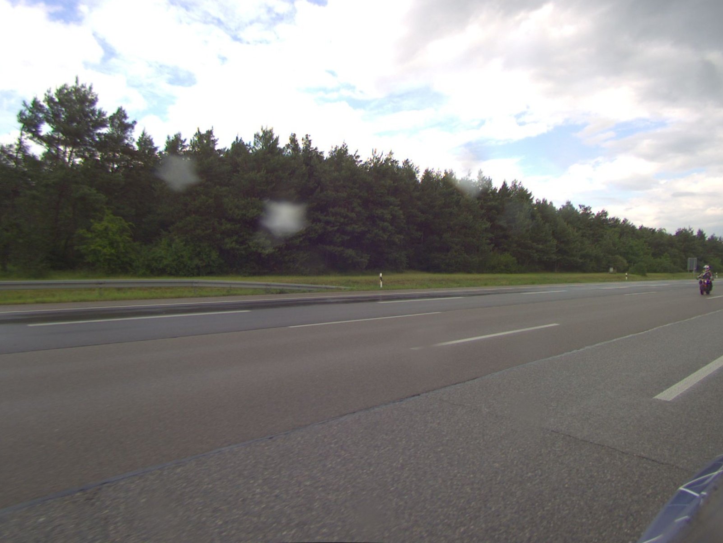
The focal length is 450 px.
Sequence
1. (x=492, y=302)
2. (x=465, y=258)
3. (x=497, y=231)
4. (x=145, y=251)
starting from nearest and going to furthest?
1. (x=492, y=302)
2. (x=145, y=251)
3. (x=465, y=258)
4. (x=497, y=231)

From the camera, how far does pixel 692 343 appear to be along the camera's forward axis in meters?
9.13

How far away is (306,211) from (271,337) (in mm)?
32575

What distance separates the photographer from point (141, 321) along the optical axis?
10.7 meters

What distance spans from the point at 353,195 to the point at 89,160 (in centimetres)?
2472

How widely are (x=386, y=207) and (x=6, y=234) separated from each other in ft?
105

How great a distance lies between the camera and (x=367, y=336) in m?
9.20

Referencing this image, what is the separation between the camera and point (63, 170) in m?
28.9

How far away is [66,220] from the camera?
116 ft

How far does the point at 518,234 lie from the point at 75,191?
57.7m

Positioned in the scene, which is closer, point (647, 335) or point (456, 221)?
point (647, 335)

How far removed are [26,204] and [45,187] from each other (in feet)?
5.31

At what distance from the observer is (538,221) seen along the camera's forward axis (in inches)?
2569

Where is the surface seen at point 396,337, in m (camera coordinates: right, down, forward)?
(0.71, 1.29, 9.20)

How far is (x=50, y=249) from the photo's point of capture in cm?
2971

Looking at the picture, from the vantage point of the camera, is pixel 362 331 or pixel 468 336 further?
pixel 362 331

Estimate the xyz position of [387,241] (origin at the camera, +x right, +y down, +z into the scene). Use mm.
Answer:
(2801, -3110, 48286)

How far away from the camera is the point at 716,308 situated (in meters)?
17.5

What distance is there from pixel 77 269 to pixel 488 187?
5529 cm

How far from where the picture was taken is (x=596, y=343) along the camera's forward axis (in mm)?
8956

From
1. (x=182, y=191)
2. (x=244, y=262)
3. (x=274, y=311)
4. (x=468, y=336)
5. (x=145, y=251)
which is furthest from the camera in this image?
(x=244, y=262)

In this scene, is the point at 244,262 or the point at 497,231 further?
the point at 497,231

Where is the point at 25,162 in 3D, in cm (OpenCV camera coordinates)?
(-2121, -660, 2701)
